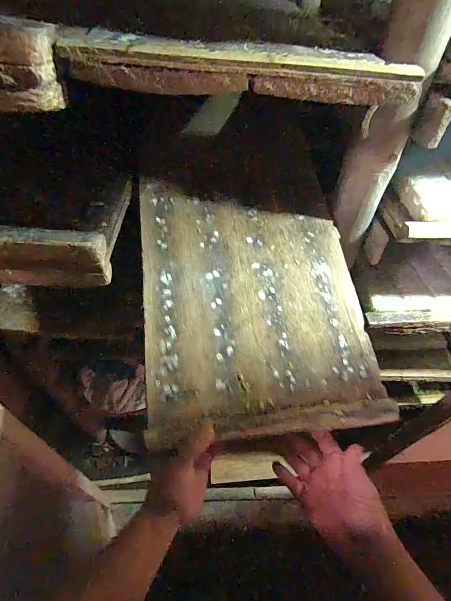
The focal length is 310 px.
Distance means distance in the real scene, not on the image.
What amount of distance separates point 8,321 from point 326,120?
0.630 meters

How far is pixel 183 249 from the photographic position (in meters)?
0.492

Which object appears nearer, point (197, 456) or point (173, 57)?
point (173, 57)

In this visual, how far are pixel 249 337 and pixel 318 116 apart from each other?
361 millimetres

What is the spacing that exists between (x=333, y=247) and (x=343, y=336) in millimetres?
150

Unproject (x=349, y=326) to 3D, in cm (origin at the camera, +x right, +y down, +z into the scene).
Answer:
(17.9, 3.8, 45.5)

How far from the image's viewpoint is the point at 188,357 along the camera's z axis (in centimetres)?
42.0

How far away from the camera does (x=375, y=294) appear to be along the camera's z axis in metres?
0.607

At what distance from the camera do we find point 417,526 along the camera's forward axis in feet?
5.111

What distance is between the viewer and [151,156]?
1.798ft

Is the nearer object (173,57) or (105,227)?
(173,57)

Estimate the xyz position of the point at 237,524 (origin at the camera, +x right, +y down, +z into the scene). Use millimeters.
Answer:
(15, 288, 404)

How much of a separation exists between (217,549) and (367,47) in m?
0.629

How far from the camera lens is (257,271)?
1.590 ft

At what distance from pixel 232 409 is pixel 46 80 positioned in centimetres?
38.1

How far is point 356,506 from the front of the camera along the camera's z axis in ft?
1.170

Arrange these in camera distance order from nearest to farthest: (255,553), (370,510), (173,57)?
1. (173,57)
2. (370,510)
3. (255,553)

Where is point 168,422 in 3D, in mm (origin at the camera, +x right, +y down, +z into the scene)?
(-69, 148, 380)

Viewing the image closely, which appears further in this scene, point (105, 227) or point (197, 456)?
point (105, 227)

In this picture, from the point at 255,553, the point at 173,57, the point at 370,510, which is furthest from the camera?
the point at 255,553

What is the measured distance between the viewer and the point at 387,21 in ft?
1.144

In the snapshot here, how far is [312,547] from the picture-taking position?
1.266 ft

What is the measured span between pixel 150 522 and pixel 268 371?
0.752 ft
